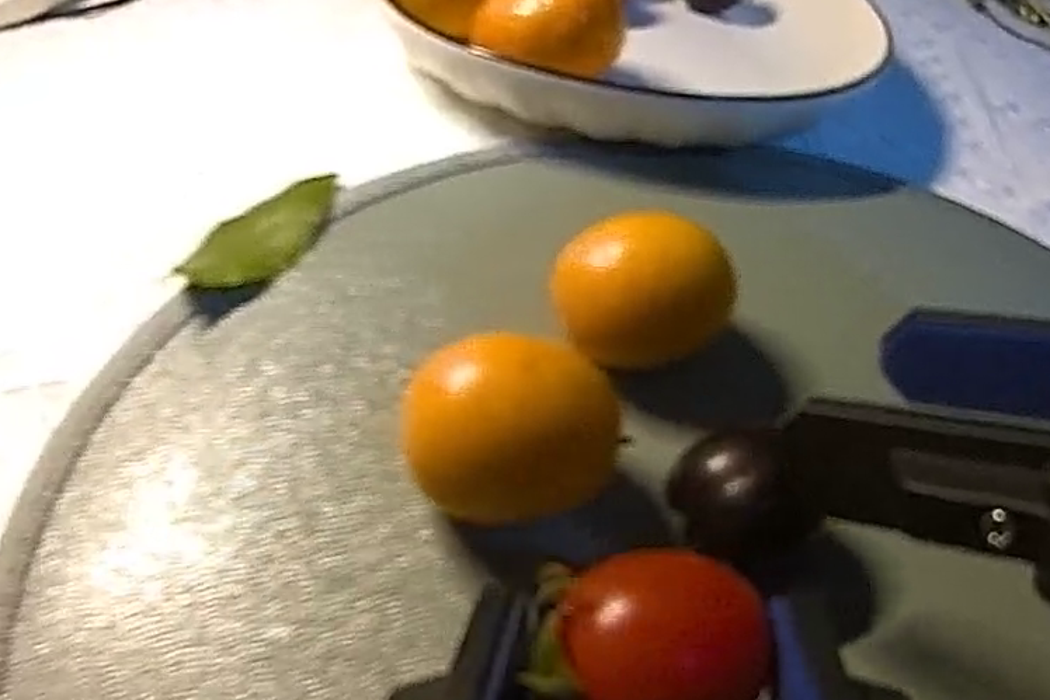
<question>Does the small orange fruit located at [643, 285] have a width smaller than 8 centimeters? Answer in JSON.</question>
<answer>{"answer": true}</answer>
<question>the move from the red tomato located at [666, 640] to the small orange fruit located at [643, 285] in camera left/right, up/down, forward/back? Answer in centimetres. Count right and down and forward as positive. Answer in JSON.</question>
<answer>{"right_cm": -0.3, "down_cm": -5.2, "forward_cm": 5.7}</answer>
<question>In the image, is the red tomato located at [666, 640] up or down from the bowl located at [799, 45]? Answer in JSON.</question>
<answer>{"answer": "down"}</answer>
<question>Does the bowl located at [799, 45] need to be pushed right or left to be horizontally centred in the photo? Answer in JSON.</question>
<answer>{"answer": "left"}</answer>
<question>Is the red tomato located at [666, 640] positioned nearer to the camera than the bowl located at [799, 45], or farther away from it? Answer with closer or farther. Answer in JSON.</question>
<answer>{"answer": "closer"}</answer>
